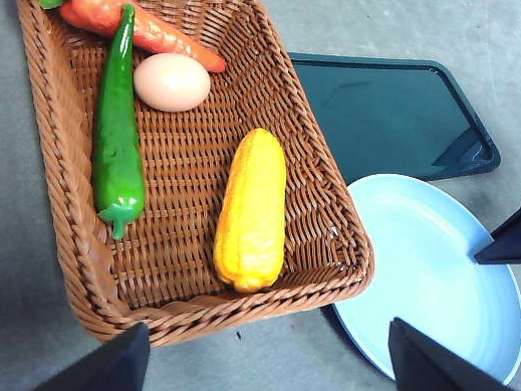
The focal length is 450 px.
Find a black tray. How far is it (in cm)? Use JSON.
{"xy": [393, 117], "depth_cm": 51.4}
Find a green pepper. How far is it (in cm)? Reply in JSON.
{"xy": [117, 132], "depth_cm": 31.9}
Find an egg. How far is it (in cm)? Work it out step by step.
Location: (173, 80)
Endpoints: (134, 82), (210, 82)
Apparent size = 210 − 134 = 76 px
Actual size ≈ 5.9 cm
Distance from the camera = focal length × actual size / apparent size = 450 × 5.9 / 76 = 34.9 cm
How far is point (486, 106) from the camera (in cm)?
60.6
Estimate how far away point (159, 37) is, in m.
0.369
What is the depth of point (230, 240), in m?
0.300
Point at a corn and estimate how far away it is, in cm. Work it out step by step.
Location: (251, 210)
Endpoints: (222, 207), (285, 213)
Apparent size = √((285 − 222)² + (213 − 207)²) = 63 px
Actual size ≈ 4.5 cm
Distance from the camera = focal length × actual size / apparent size = 450 × 4.5 / 63 = 32.1 cm
